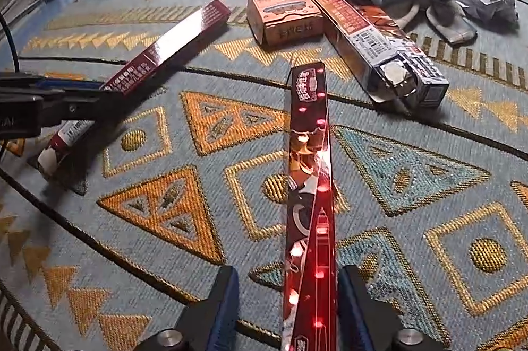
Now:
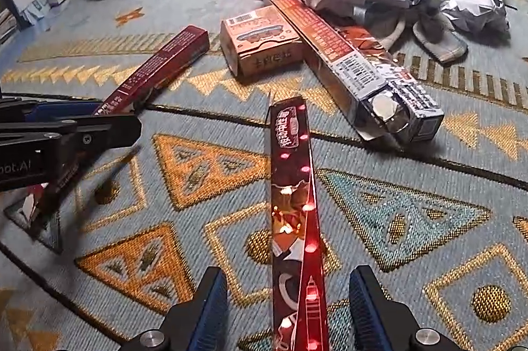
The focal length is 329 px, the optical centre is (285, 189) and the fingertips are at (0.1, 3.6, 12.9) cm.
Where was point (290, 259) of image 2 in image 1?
[304, 192]
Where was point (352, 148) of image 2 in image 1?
[364, 109]
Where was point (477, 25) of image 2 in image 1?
[487, 14]
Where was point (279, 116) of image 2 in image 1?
[300, 76]
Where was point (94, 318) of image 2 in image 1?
[112, 252]
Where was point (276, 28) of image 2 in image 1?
[299, 4]
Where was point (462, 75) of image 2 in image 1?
[470, 56]
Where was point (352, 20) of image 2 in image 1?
[370, 1]
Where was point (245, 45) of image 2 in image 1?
[271, 17]
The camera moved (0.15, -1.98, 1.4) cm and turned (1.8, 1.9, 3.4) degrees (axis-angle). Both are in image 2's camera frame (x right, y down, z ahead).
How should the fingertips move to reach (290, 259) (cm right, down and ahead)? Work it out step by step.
Same point in image 1: (304, 192)
Lens distortion: small
Corrected for the turn = (304, 192) rotated by (-1.8, -1.9, -3.4) degrees = (294, 202)
Parallax in y = 202 - 259 = -57 px
Pixels from centre = 202 - 189 = 13 px
Depth = (focal length * move down - pixels from centre * move ahead) / parallax = (329 * (-1.98) - 13 * 1.4) / (-57) = (-651.42 - 18.2) / (-57) = -669.62 / (-57) = 11.7 cm
Right of the camera = (x - centre x) * depth / focal length = (290 - 285) * 11.7 / 329 = 0.2 cm
Down from the camera = (y - centre y) * depth / focal length = (259 - 189) * 11.7 / 329 = 2.5 cm
From the fingertips = (right, down, depth) - fingertips = (0.2, 2.5, 11.7) - (0.1, 3.6, 12.9) = (0.1, -1.1, -1.2) cm
Is that point where the fingertips would close? maybe
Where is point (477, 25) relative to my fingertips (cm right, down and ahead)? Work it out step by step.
Same point in image 1: (487, 14)
Lens distortion: too large to triangulate
Depth by eye: about 19.4 cm
Right of the camera: about 14.5 cm
Down from the camera: about -12.4 cm
From the fingertips = (right, down, depth) - fingertips = (14.5, -12.4, 19.4) - (0.1, 3.6, 12.9) = (14.4, -16.0, 6.5) cm
Is that point where the fingertips would close? no
